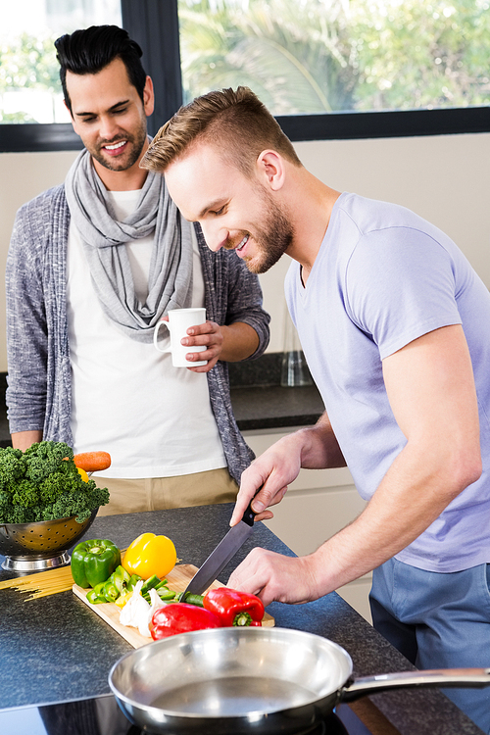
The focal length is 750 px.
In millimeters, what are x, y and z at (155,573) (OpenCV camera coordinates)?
(-130, 299, 1094)

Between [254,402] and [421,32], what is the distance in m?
1.54

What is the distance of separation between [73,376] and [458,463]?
3.72ft

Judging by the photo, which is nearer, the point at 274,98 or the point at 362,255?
the point at 362,255

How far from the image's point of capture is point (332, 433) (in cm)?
139

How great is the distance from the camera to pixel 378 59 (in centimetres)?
281

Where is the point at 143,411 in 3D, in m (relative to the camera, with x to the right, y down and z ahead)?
(-0.24, 0.10, 1.77)

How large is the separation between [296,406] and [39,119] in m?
1.35

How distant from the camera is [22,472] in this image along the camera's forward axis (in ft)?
3.81

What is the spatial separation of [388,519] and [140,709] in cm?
41

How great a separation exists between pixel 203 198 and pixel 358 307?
0.29m

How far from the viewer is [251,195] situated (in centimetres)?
112

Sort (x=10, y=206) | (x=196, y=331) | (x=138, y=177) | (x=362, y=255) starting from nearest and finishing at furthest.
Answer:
(x=362, y=255) < (x=196, y=331) < (x=138, y=177) < (x=10, y=206)

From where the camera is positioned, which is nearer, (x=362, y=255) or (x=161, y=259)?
(x=362, y=255)

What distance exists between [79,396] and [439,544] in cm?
98

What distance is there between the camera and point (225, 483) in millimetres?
1821

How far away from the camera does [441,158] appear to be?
2.85 m

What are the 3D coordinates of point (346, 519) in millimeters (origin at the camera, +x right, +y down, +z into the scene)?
(326, 490, 2426)

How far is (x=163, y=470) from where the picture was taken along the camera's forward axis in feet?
5.83

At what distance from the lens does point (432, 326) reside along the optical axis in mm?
913

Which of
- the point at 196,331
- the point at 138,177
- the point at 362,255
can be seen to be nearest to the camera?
the point at 362,255

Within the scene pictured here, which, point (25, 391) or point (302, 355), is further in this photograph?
point (302, 355)

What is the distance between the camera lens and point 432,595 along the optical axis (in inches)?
44.8
